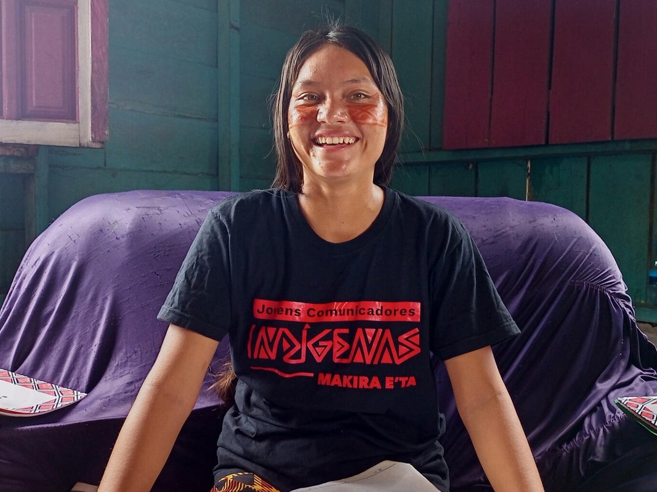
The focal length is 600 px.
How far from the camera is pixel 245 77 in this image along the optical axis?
117 inches

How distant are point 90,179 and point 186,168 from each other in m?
0.47

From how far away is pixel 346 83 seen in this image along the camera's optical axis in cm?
95

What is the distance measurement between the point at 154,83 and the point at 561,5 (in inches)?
74.0

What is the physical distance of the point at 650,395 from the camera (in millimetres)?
1181

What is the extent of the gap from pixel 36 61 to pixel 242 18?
1.15 m

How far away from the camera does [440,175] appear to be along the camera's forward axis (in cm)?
328

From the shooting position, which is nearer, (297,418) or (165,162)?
(297,418)

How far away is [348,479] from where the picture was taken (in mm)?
852

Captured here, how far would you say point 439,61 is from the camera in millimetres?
3256

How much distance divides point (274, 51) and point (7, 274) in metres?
1.68

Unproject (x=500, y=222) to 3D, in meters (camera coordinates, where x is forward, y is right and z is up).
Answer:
(1.44, 0.41, 0.06)

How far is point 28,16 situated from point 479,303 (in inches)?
73.3

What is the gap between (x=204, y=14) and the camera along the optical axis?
9.07ft

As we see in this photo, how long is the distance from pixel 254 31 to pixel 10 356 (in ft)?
6.86

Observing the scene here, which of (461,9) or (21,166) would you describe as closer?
(21,166)

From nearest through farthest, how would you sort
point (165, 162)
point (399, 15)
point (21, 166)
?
point (21, 166) < point (165, 162) < point (399, 15)

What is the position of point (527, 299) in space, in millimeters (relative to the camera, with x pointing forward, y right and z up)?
(1353, 448, -122)

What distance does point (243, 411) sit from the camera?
970 mm

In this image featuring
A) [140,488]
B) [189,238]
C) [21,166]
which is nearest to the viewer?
[140,488]

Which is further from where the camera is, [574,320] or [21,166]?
[21,166]

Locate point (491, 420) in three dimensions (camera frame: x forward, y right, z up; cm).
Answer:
(88, 24, -26)

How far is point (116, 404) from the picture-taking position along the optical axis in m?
1.26
